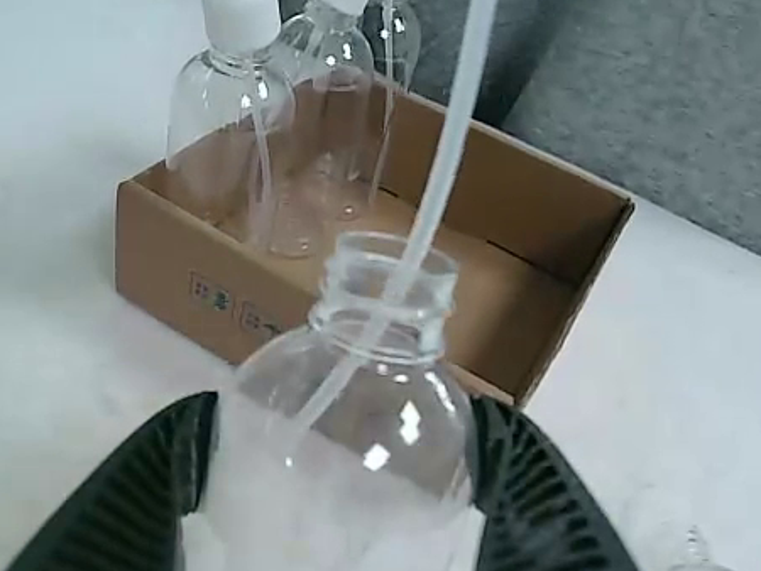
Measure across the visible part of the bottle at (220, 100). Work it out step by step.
True size ≈ 4.1 cm
Edges: (172, 110), (290, 87)
Size in the image = sqrt((290 - 172)^2 + (110 - 87)^2) = 120 px
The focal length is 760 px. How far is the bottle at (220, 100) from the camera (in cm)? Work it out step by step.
Distance from the camera = focal length * true size / size in the image = 760 * 4.1 / 120 = 26.0 cm
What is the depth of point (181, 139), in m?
0.265
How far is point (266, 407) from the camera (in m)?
0.131
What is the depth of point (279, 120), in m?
0.272
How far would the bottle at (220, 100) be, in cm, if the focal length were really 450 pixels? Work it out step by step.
Distance from the camera = focal length * true size / size in the image = 450 * 4.1 / 120 = 15.4 cm
